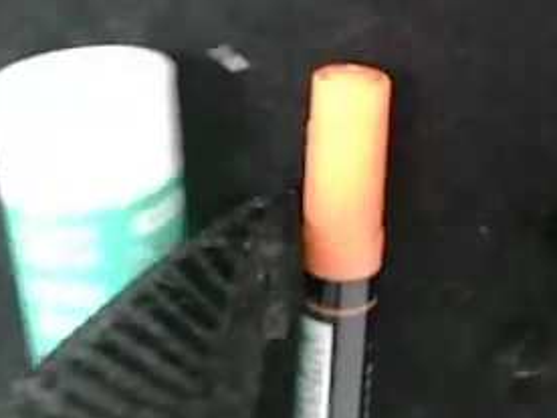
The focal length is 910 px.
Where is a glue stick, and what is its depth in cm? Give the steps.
Position in the image: (87, 164)
Edges: (2, 216), (184, 180)
Size in the image = sqrt((184 - 2)**2 + (216 - 180)**2) = 186 px
Real size ~ 2.1 cm
Depth = focal length * real size / size in the image = 910 * 2.1 / 186 = 10.3 cm
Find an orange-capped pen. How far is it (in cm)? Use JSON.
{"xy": [338, 172], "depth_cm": 11.1}
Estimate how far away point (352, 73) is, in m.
0.109
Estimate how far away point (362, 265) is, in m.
0.114
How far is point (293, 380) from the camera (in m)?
0.129
